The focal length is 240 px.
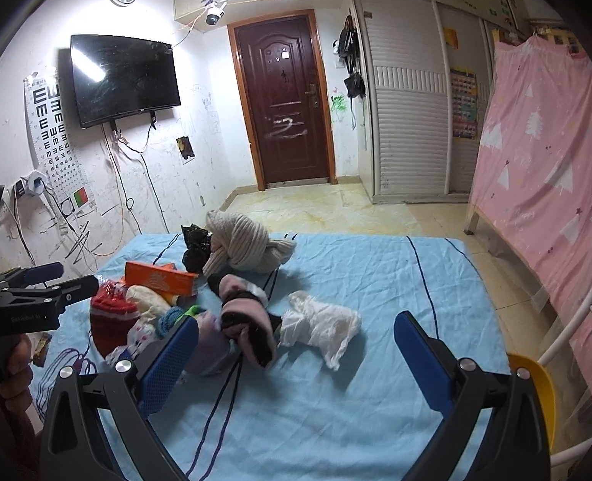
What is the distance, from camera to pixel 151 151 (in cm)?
124.0

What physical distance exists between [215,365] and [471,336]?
21.9 centimetres

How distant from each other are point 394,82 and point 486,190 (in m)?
1.075

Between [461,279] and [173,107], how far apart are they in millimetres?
1969

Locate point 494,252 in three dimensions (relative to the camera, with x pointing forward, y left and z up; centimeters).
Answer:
(122.6, -141.3, -6.8)

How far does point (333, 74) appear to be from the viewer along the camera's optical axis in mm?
1933

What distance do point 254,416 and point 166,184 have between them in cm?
163.3

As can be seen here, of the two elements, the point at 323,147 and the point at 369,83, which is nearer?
the point at 369,83

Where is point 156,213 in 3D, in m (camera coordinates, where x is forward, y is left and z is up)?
(1.308, 0.892, 0.182)

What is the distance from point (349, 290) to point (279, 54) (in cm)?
260.5

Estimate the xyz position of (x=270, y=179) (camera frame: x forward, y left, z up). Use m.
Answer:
(2.693, 0.300, 0.717)

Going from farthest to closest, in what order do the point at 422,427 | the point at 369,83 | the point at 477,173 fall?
the point at 369,83
the point at 477,173
the point at 422,427

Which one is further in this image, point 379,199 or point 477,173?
point 379,199

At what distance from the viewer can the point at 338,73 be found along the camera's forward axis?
6.312 feet

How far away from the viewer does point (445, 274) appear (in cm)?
22.1

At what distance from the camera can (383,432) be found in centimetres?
10.8

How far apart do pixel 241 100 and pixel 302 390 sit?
2623 mm

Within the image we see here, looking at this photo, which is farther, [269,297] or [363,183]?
[363,183]

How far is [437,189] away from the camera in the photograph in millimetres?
1911

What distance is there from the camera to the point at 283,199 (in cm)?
242.1

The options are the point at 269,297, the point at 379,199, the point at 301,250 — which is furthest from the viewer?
the point at 379,199

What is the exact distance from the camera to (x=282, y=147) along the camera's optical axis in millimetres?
2473

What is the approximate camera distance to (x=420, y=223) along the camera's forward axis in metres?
1.692
